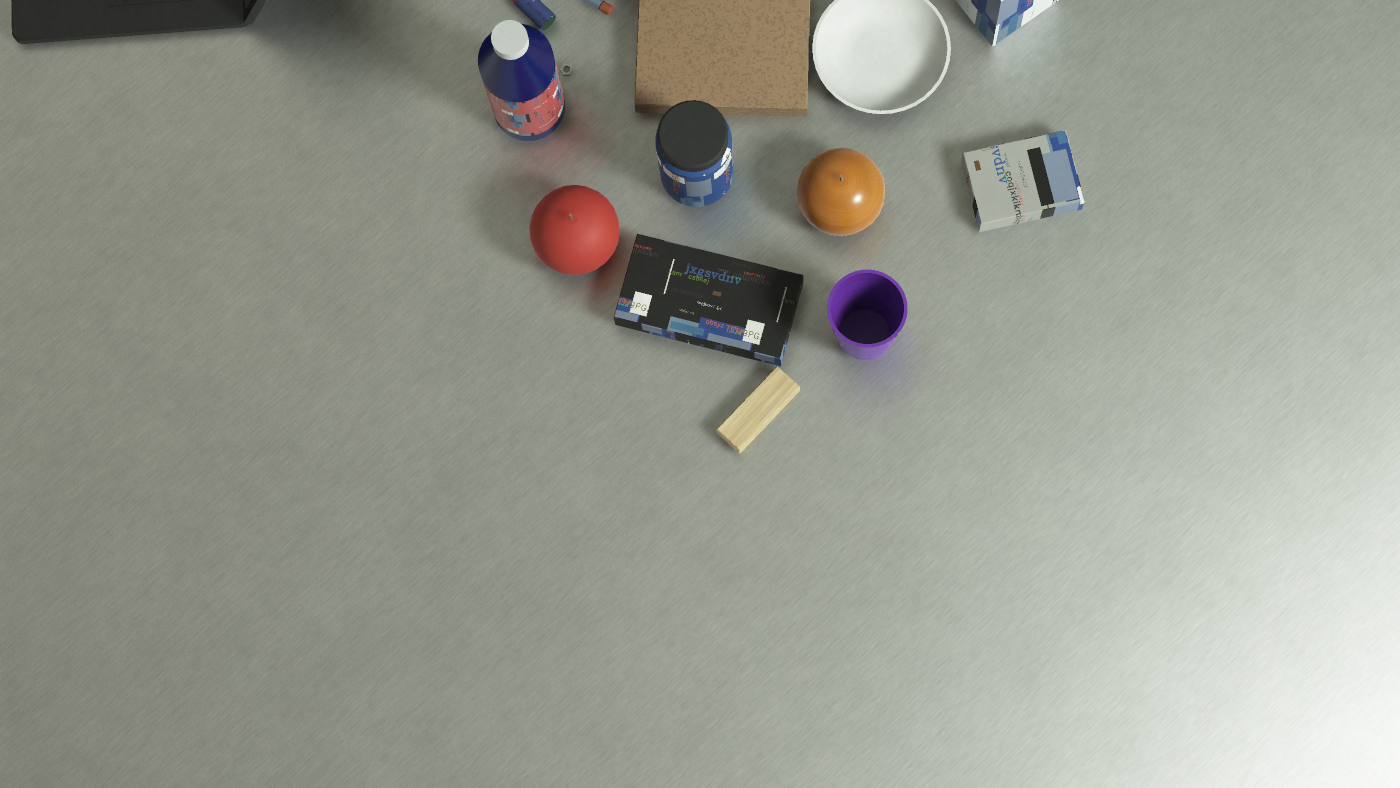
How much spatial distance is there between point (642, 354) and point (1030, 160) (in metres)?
0.37

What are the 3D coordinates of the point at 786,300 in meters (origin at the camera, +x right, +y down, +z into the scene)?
(0.074, -0.080, 2.498)

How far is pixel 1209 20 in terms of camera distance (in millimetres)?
2570

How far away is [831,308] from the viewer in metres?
2.44

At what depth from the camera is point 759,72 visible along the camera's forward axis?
100.34 inches

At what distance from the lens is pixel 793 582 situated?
97.35 inches

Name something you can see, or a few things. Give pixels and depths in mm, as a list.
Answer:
- box (1022,180): 2515 mm
- bowl (881,52): 2569 mm

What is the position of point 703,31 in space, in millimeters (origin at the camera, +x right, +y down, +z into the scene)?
(3, -318, 2559)

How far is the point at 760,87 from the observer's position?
8.352ft

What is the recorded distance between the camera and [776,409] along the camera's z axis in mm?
2488

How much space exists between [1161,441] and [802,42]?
1.529 feet

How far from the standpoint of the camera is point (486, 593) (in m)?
2.48

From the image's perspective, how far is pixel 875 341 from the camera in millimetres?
2512

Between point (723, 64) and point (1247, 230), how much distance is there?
47.7 cm

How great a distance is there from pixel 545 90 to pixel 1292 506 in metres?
0.72
